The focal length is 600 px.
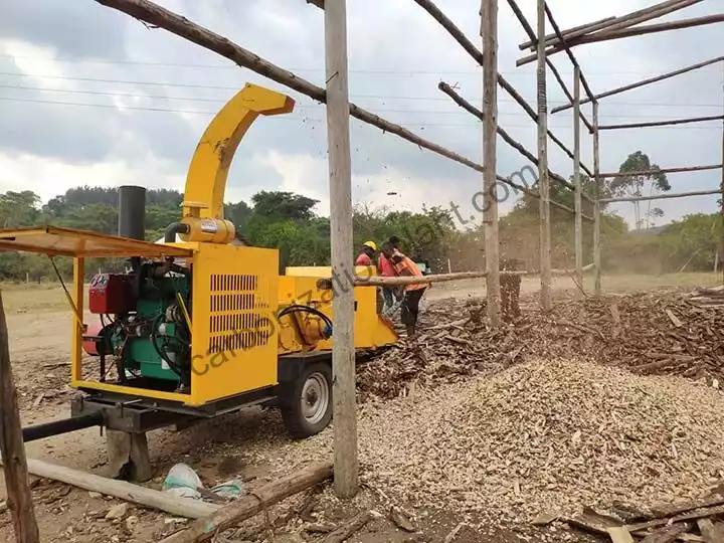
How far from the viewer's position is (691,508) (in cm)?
324

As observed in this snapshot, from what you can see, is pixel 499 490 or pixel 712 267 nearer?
pixel 499 490

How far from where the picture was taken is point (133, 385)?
14.9 feet

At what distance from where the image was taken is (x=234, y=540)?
3066 millimetres

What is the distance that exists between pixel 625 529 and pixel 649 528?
0.14 m

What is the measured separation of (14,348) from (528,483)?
375 inches

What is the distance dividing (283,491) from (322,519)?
27 cm

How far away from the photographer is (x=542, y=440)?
393 cm

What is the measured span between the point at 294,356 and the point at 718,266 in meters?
30.0

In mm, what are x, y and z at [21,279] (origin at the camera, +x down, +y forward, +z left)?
(306, 24297, 13800)

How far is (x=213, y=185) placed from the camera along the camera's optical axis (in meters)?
4.35

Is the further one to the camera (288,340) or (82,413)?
(288,340)

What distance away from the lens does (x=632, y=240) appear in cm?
3291

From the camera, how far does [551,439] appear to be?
3.93m

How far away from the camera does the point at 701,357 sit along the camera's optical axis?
22.3 feet

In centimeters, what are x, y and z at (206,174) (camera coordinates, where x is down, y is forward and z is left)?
(-71, 439, 114)

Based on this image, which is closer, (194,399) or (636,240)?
(194,399)

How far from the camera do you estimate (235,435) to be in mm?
5215

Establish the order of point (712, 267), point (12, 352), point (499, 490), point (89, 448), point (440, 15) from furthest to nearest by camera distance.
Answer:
1. point (712, 267)
2. point (12, 352)
3. point (440, 15)
4. point (89, 448)
5. point (499, 490)

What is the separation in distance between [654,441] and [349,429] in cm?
204

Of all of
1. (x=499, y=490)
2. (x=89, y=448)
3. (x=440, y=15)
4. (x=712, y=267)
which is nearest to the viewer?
(x=499, y=490)

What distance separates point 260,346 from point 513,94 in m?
5.40

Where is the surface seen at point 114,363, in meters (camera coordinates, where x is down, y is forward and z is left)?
(0.71, 4.63, 1.91)
